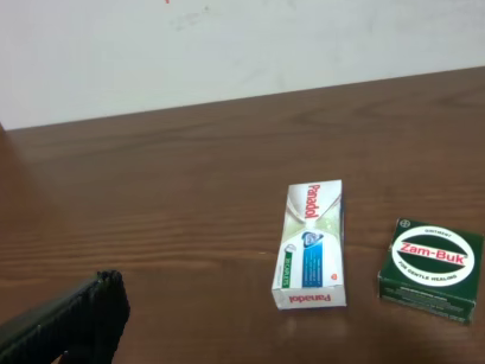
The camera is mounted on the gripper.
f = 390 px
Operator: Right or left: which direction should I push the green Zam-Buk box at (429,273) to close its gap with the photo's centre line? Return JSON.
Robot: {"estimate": "left"}
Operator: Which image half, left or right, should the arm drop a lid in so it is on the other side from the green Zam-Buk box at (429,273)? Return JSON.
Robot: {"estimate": "left"}
